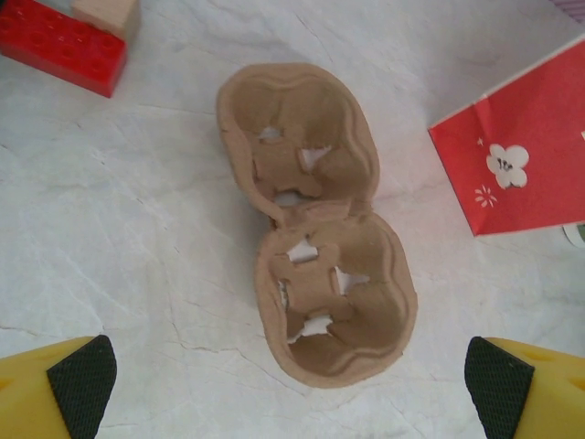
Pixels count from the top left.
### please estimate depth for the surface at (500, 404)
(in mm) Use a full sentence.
The surface at (500, 404) has a depth from the camera of 80 millimetres.

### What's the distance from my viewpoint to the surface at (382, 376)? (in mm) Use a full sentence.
Measured from the camera, the surface at (382, 376) is 272 millimetres away.

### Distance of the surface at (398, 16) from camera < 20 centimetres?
no

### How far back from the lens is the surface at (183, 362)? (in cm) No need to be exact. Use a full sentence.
The surface at (183, 362) lies at roughly 22 centimetres from the camera.

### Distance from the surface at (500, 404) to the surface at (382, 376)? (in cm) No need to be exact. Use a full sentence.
The estimated distance from the surface at (500, 404) to the surface at (382, 376) is 21 centimetres.

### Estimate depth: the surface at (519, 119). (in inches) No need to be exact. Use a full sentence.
The surface at (519, 119) appears at a camera distance of 10 inches.

